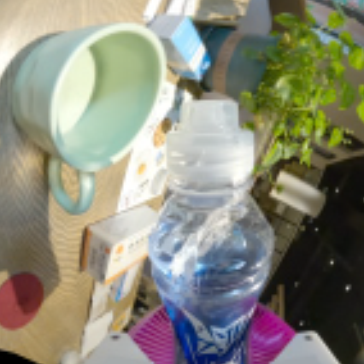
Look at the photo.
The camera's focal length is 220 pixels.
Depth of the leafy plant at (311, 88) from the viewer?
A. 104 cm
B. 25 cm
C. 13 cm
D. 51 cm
B

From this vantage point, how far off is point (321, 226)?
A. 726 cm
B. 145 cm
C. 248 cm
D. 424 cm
D

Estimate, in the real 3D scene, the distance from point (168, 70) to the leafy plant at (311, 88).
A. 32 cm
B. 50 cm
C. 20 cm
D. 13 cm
C

